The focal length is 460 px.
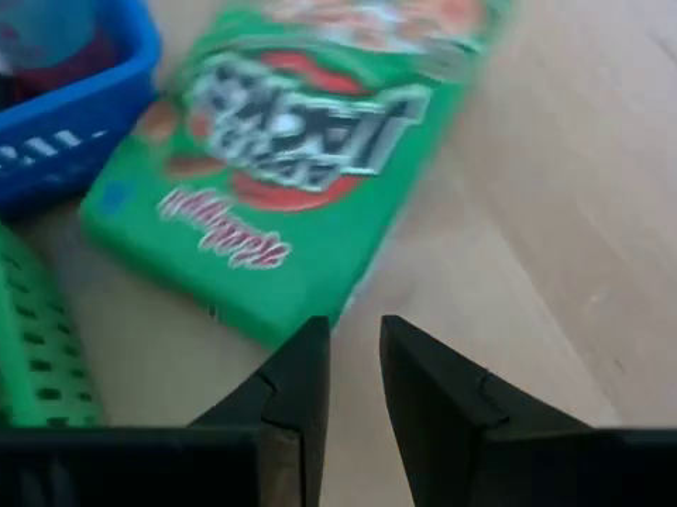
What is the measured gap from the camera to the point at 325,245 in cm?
11.8

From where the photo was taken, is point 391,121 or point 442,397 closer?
point 442,397

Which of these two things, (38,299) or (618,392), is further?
(618,392)

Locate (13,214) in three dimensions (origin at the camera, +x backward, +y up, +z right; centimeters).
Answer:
(-14.5, 1.3, -11.0)

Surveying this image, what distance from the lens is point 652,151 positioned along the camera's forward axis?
167mm

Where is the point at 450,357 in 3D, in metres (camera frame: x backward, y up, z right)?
(-0.081, -0.018, 0.020)

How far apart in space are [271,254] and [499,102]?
108 millimetres

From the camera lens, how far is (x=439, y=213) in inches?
6.20

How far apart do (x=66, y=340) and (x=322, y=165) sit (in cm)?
9.1

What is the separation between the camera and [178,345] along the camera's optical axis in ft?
0.464

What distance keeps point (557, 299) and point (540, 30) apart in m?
0.105

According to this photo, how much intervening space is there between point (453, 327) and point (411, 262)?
2.5cm

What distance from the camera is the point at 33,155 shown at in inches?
4.95

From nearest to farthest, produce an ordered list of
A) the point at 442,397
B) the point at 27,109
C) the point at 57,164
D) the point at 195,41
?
the point at 442,397
the point at 27,109
the point at 57,164
the point at 195,41

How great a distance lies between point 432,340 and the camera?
9.0cm

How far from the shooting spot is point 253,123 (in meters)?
0.128

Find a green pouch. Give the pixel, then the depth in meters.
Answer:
[277, 155], 0.125 meters

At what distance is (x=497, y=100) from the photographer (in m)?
0.170
